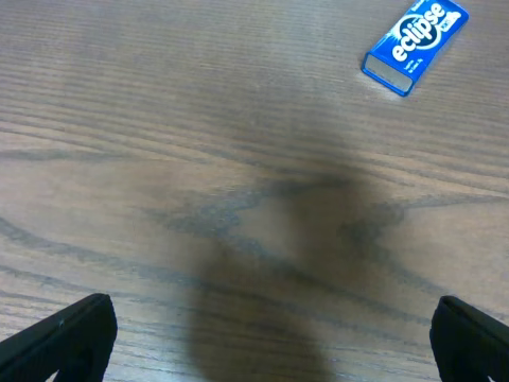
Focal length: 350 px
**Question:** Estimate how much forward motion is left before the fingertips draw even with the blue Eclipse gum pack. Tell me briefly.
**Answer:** Looks like 0.171 m.

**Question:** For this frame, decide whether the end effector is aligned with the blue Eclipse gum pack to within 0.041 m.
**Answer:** Nope

